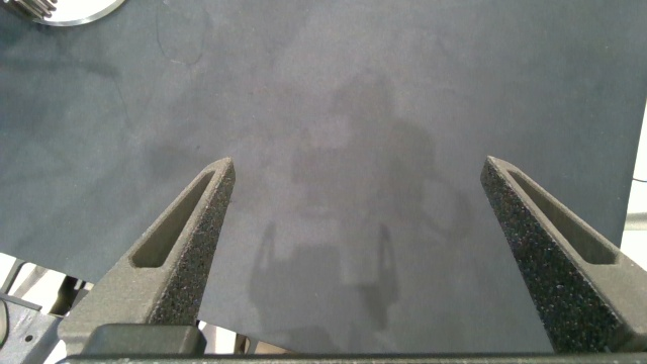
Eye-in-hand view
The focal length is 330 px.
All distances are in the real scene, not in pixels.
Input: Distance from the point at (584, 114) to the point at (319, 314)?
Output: Looks like 32.6 centimetres.
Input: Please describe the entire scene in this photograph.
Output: The view looks down past two grey, speckled gripper fingers, each with an elongated recess, at a dark, matte surface. Soft shadows fall across the middle of the surface, and part of a shiny metallic object is visible in the upper left corner. Lighter areas and some equipment can be seen beyond the edges of the surface.
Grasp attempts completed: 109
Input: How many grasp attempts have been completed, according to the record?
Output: A total of 109 grasp attempts have been completed.
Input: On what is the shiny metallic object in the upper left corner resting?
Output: On the dark surface
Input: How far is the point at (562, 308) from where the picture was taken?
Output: Depth: 8.2 centimetres.
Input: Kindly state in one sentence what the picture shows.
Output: The picture shows two open gripper fingers above a mostly empty dark surface, with part of a shiny metallic object in the upper left corner.
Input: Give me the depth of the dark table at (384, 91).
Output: Roughly 32.0 centimetres from the viewpoint.
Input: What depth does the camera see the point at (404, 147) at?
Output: It's 31.3 centimetres away.
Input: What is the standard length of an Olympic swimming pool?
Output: An Olympic swimming pool is 50 metres long.
